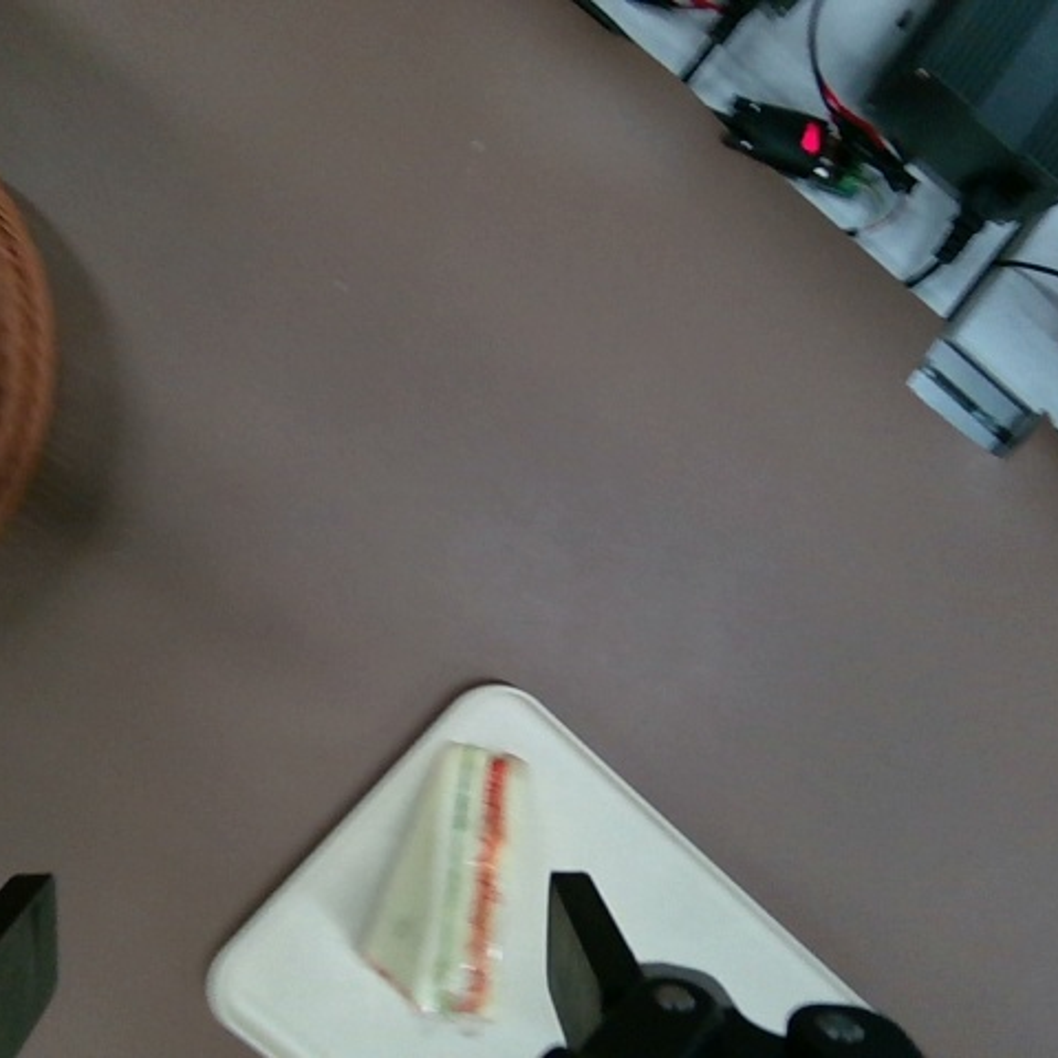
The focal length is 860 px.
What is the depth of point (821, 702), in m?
0.531
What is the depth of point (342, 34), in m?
0.475
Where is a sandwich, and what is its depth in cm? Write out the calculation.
Pixel: (450, 887)
Endpoints: (421, 1010), (462, 745)
Span in the image = √((462 - 421)² + (1010 - 745)²) = 268 px
True span ≈ 14.2 cm
Distance = focal length × true span / span in the image = 860 × 14.2 / 268 = 45.6 cm
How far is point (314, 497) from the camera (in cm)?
49.0
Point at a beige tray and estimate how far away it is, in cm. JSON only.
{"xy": [624, 849], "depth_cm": 52.4}
